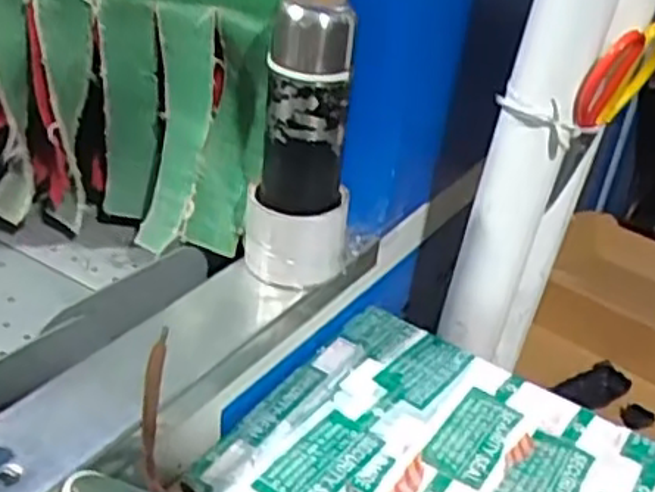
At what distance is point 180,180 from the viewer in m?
0.731

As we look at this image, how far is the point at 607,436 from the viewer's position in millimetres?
698

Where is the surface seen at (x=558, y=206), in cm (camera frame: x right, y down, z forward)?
(21.8, -3.7, 78.2)

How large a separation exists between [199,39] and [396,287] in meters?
0.334

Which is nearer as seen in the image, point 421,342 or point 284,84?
point 284,84

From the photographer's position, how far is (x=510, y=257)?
825mm

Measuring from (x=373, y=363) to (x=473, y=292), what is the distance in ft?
0.546

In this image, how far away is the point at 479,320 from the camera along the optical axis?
0.881 metres

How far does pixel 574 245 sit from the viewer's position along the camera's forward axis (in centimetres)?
134.4

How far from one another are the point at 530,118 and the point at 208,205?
288mm

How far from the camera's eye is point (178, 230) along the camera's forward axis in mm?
716

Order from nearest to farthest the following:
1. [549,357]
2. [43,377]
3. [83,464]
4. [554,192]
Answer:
[83,464] → [43,377] → [554,192] → [549,357]

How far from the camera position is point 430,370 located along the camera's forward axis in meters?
0.751

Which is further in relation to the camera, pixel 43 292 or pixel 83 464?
pixel 43 292

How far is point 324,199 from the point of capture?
0.711 metres

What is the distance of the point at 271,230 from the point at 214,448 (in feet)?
0.594

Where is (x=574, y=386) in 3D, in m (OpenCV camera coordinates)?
(0.336, 0.191, 1.118)

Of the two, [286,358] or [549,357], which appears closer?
[286,358]

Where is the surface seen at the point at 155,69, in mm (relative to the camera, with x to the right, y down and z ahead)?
(-150, -153, 721)

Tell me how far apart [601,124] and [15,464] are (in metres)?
0.545

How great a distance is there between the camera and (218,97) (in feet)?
2.391

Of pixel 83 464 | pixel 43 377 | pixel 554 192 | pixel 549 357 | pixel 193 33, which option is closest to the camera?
pixel 83 464

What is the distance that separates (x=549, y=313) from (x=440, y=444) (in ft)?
1.832
